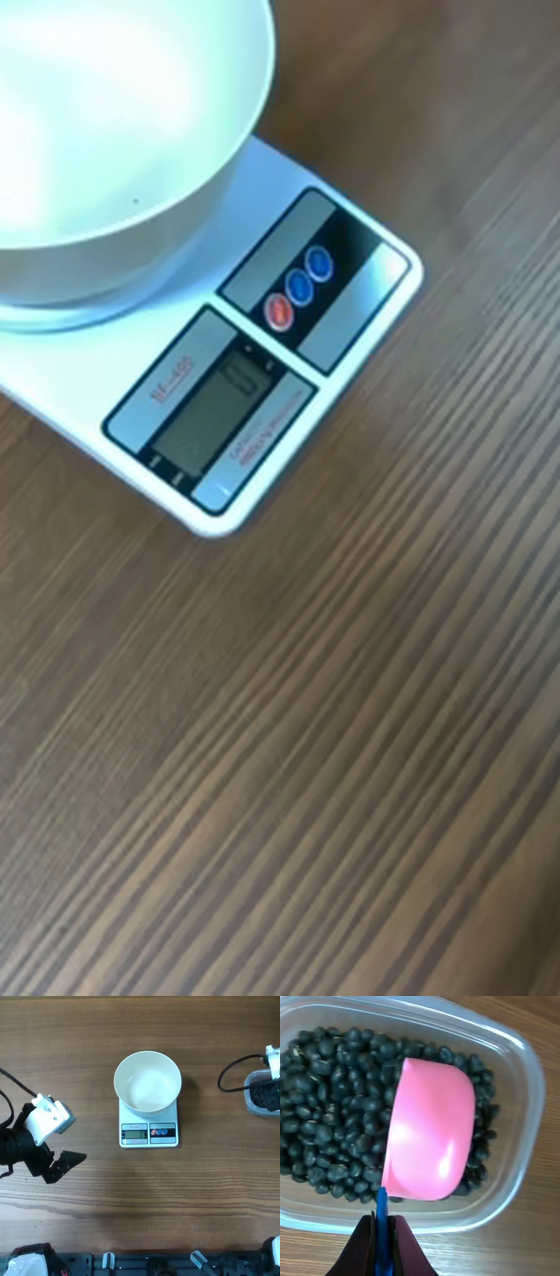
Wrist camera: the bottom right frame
(1) Do I correct left or right to get aligned with the beans at pixel 323,1113?
Solution: Left.
(2) Which way is the pink scoop at pixel 429,1129, left or right of the gripper jaws?
Solution: Right.
(3) How far in the gripper's pointing direction does the beans at pixel 323,1113 lie beyond the fingertips?
Solution: About 5.9 cm.
(4) Ignoring left-right and up-down, how far ahead of the fingers along the gripper's axis is the pink scoop at pixel 429,1129?
Solution: About 3.0 cm.
